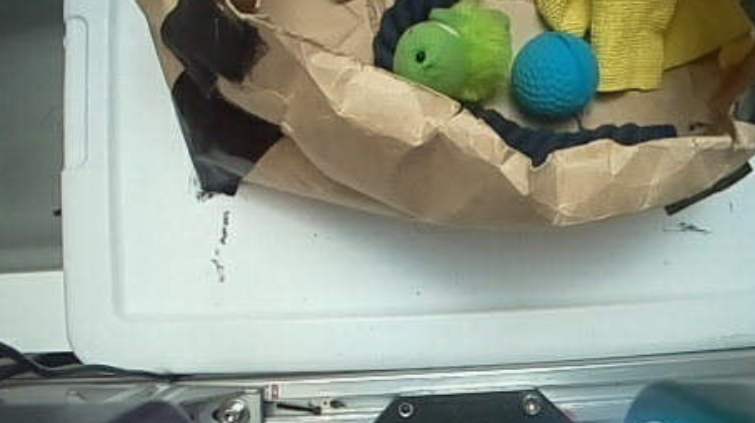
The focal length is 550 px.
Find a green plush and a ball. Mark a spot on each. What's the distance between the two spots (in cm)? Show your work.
Green plush: pixel (454, 54), depth ≈ 24.6 cm
Ball: pixel (555, 77), depth ≈ 25.0 cm
Offset across the image ≈ 4.8 cm
Depth offset = 25.0 − 24.6 = 0.4 cm
Straight-line distance = √(offset across the image² + depth offset²) = √(4.8² + 0.4²) = 4.8 cm
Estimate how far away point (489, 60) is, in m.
0.259
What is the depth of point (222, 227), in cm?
29.0
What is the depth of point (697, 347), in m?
0.283
